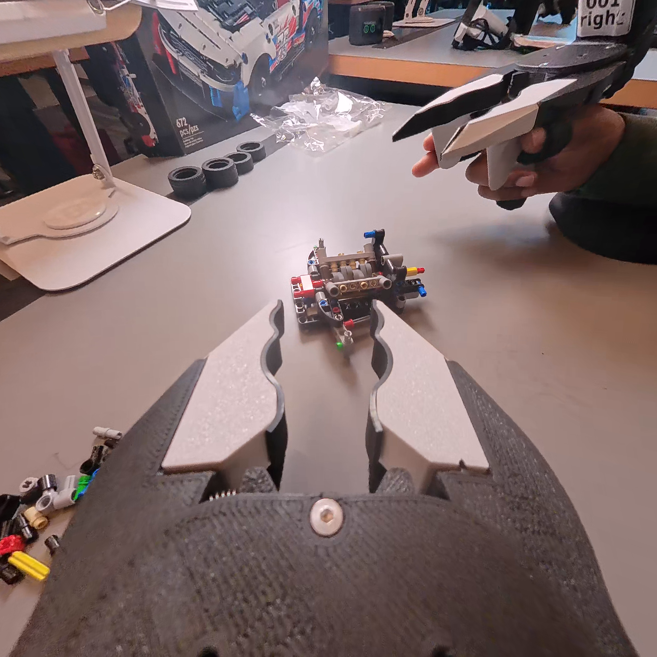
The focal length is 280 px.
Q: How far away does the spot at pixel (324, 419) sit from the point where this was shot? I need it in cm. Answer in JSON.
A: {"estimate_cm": 17.8}
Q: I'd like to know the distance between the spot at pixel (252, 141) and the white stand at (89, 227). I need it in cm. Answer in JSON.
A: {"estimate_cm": 26.9}
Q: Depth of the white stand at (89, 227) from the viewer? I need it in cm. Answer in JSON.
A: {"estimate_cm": 30.4}
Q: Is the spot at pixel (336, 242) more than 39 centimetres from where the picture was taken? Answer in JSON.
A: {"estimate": false}
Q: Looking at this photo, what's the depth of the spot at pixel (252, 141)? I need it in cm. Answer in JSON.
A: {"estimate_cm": 43.6}
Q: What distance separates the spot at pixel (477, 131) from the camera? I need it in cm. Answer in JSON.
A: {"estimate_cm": 18.9}
